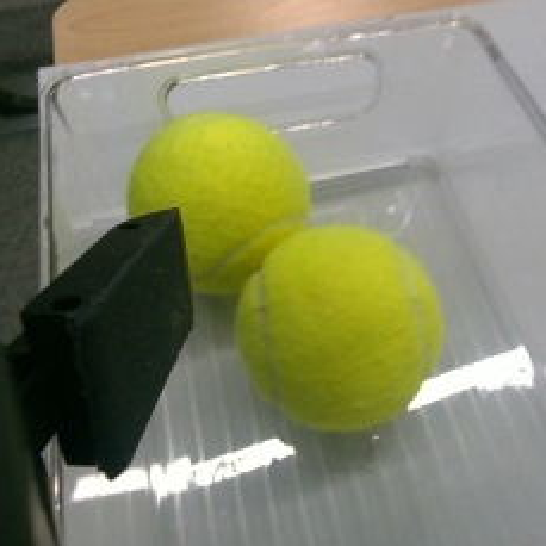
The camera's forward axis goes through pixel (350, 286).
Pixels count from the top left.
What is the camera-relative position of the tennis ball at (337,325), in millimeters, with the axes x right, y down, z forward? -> [-3, 11, 142]
